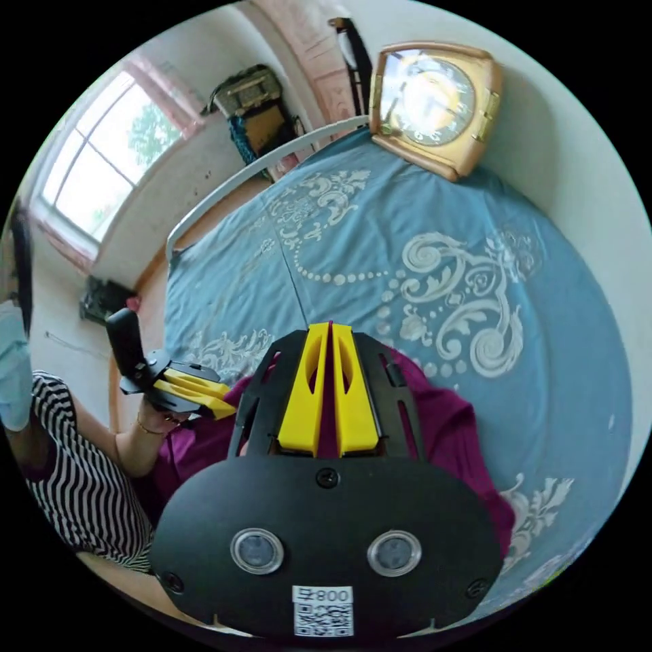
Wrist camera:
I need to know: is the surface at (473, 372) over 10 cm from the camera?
Yes
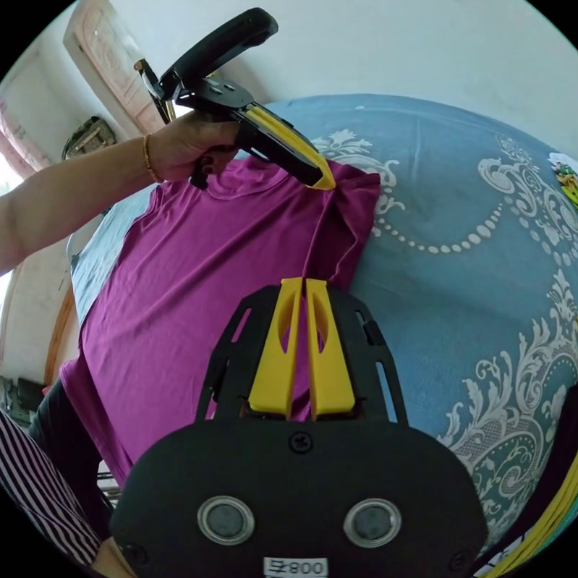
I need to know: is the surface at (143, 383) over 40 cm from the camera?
No
